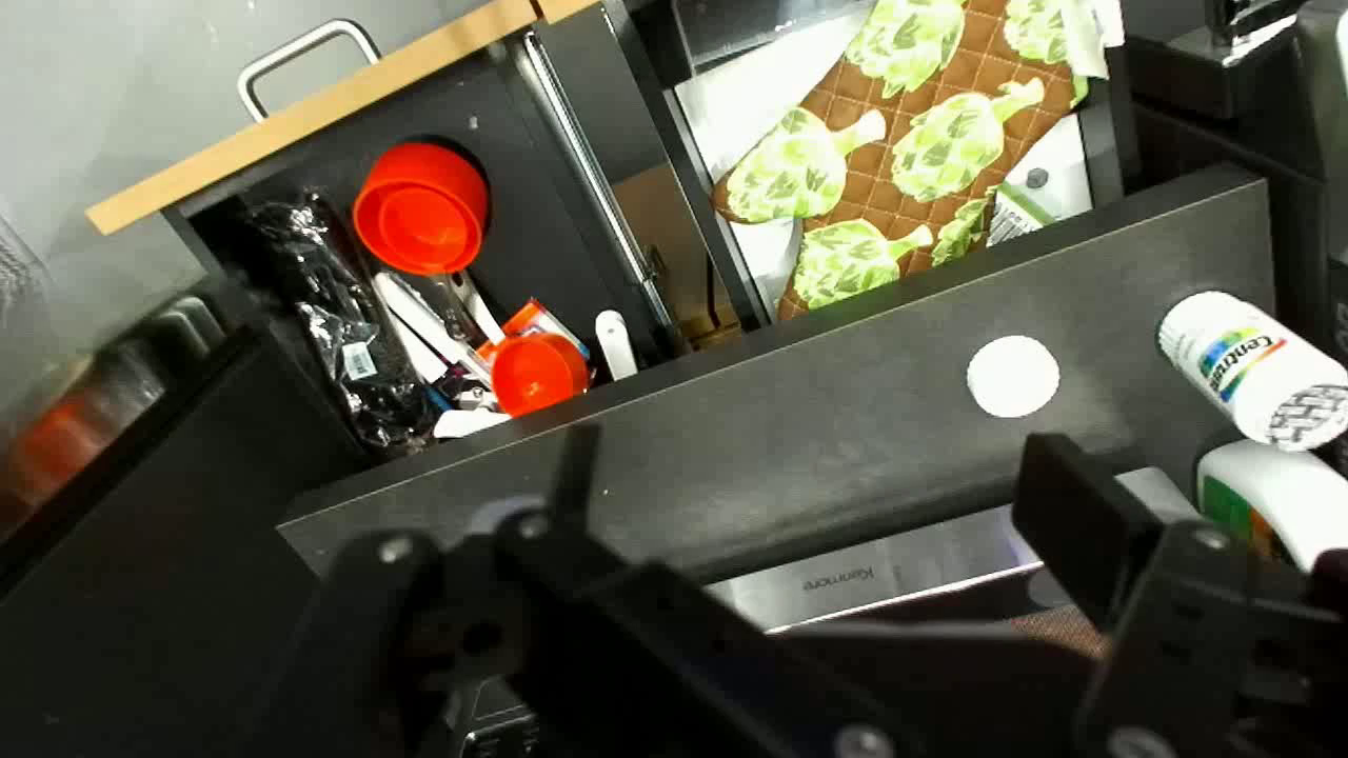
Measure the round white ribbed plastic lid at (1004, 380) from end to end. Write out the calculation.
Real size ≈ 5.4 cm
Endpoints: (973, 396), (1052, 357)
Size in the image = √((1052 − 973)² + (396 − 357)²) = 88 px
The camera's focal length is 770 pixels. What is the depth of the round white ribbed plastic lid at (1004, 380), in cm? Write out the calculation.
Distance = focal length × real size ÷ size in the image = 770 × 5.4 ÷ 88 = 47.2 cm
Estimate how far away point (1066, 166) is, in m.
0.55
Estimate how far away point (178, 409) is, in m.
0.55
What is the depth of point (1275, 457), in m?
0.49
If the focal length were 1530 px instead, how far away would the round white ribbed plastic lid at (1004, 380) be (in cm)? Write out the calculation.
Distance = focal length × real size ÷ size in the image = 1530 × 5.4 ÷ 88 = 93.9 cm
